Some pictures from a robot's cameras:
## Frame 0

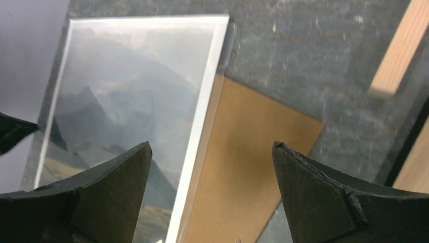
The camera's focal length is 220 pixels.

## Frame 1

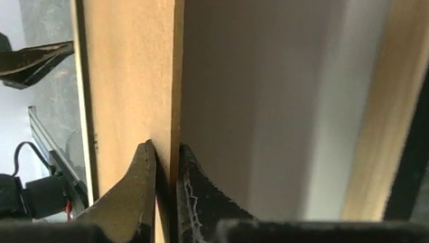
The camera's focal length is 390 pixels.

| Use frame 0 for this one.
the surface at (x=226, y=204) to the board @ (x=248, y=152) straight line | 0.049 metres. |
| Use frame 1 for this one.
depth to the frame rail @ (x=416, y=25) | 0.134 metres. |
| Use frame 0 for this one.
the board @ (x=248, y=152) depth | 0.182 metres. |
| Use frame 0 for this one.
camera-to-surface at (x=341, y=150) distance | 0.151 metres. |
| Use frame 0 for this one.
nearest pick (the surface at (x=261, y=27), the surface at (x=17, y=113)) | The surface at (x=261, y=27). |
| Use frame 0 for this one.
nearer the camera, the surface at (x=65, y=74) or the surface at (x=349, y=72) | The surface at (x=349, y=72). |
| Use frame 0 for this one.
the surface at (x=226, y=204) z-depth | 0.188 metres. |
